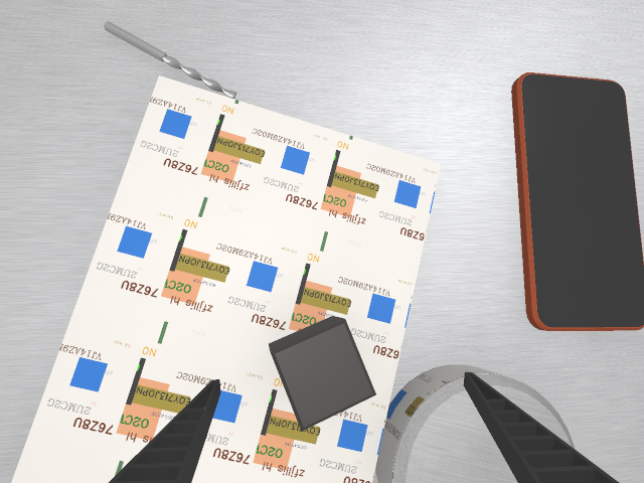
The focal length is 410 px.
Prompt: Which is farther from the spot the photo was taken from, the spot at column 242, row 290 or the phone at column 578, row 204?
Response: phone at column 578, row 204

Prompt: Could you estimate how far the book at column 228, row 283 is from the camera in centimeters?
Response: 18.6

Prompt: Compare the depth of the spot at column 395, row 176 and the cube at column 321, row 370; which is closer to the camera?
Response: cube at column 321, row 370

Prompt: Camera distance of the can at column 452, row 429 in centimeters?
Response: 17.0

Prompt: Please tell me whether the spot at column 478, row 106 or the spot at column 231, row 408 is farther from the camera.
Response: spot at column 478, row 106

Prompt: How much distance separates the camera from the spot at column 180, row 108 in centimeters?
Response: 19.4

